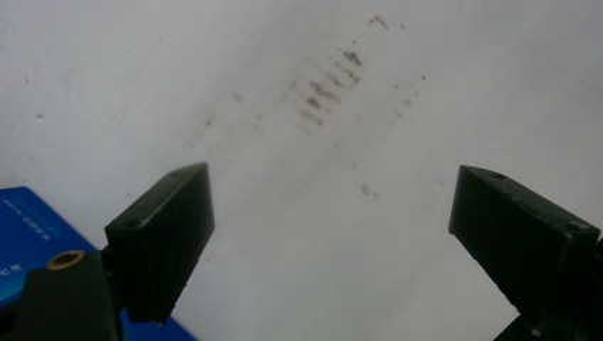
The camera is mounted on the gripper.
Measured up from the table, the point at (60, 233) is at 17 mm.
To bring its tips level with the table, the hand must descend 134 mm.
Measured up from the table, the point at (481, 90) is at 0 mm.
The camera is 247 mm above the table.
